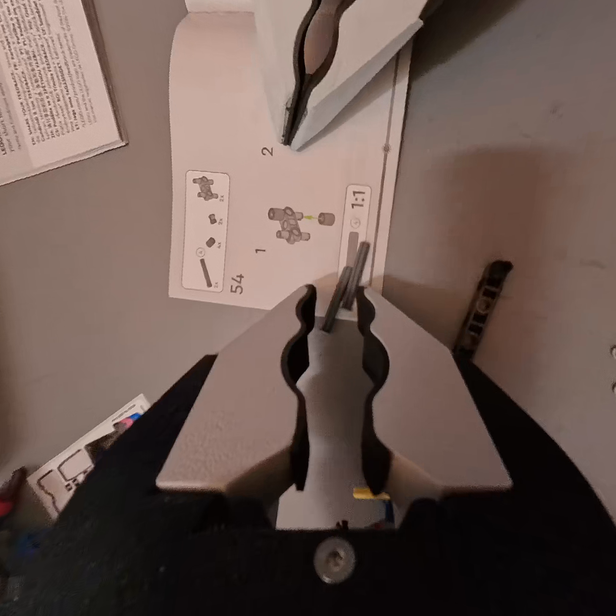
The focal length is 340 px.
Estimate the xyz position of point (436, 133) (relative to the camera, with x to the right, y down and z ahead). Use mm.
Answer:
(57, -76, 149)

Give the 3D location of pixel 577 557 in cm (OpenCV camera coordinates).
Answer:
(4.3, 4.0, 4.8)

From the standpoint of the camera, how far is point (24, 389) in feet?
0.636

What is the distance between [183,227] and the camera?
17.4 centimetres

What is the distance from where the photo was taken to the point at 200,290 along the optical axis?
0.173 metres

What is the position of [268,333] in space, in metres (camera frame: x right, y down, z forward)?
(-0.012, 0.009, 0.106)

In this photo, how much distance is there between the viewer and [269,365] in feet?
0.304

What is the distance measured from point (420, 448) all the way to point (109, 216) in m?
0.183

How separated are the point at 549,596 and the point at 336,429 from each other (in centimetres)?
12.1

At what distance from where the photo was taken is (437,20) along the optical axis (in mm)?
149

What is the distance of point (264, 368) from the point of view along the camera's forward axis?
9.2 centimetres

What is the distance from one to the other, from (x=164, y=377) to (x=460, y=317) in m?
0.147

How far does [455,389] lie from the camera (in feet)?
0.264

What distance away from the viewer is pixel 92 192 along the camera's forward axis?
18.4cm

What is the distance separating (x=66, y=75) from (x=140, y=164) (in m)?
0.053

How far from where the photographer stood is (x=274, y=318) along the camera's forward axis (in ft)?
0.371

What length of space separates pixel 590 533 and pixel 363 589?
4.0cm

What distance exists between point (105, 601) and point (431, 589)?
44 mm
